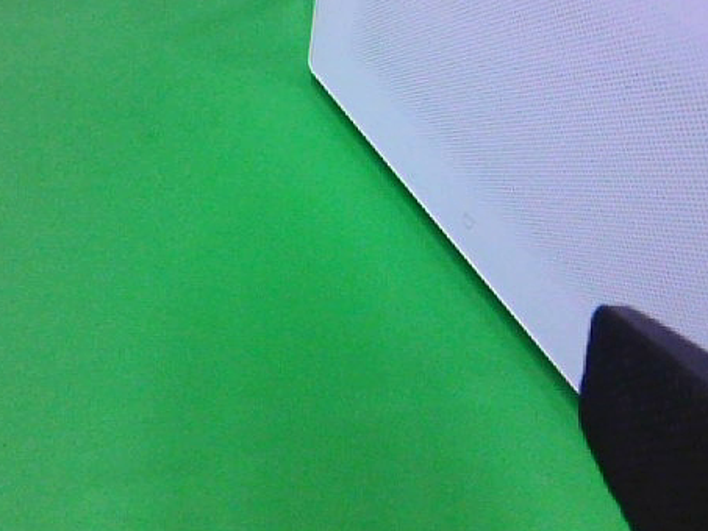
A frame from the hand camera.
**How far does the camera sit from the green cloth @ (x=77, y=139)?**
~467 millimeters.

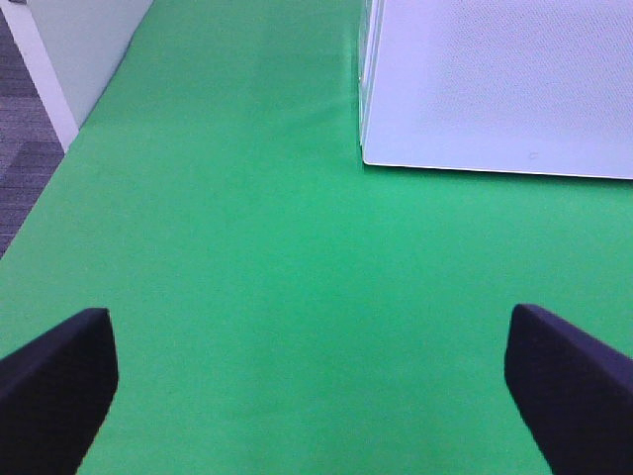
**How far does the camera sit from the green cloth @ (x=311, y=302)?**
~421 millimeters.

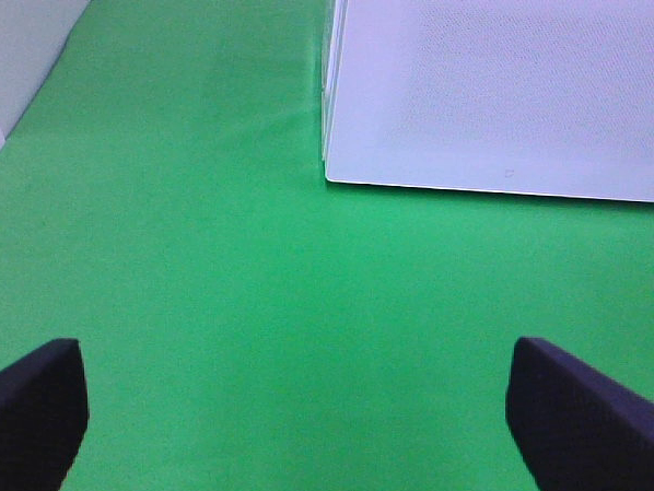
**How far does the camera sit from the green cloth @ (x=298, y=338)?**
~396 millimeters.

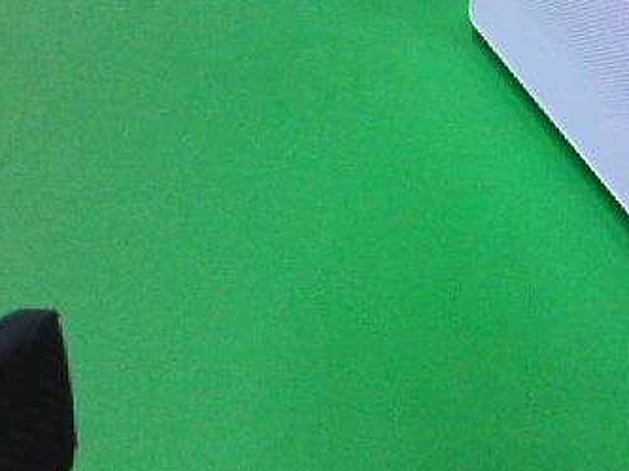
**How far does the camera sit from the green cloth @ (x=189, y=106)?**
~468 millimeters.

